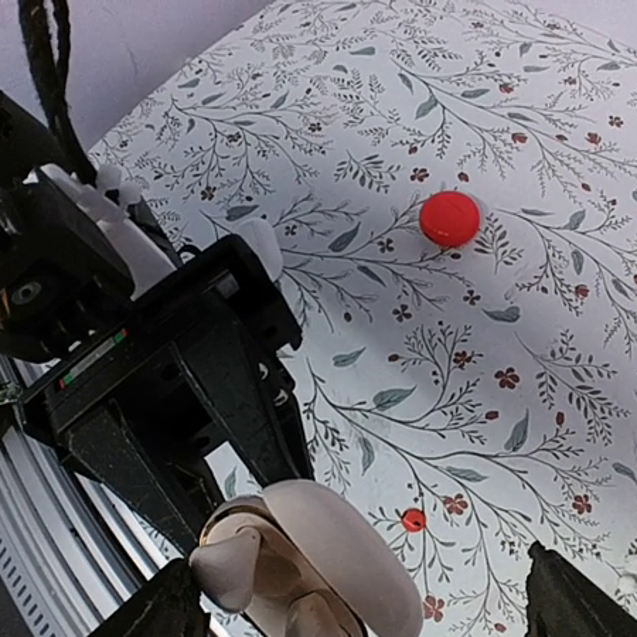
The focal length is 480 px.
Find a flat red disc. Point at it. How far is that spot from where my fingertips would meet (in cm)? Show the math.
Where the fingertips would meet: pixel (363, 583), depth ≈ 9.3 cm
Flat red disc: pixel (449, 220), depth ≈ 36.7 cm
Ahead = object depth − fingertip depth = 36.7 − 9.3 = 27.4 cm
Right of the fingertips ≈ 7.1 cm
Down from the fingertips ≈ -14.3 cm
Distance = √(ahead² + right² + down²) = √(27.4² + 7.1² + (-14.3)²) = 31.7 cm
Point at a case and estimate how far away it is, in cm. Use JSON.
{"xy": [326, 565], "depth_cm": 9.6}
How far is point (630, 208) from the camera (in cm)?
36.3
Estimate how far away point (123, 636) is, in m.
0.062
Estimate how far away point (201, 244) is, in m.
0.428
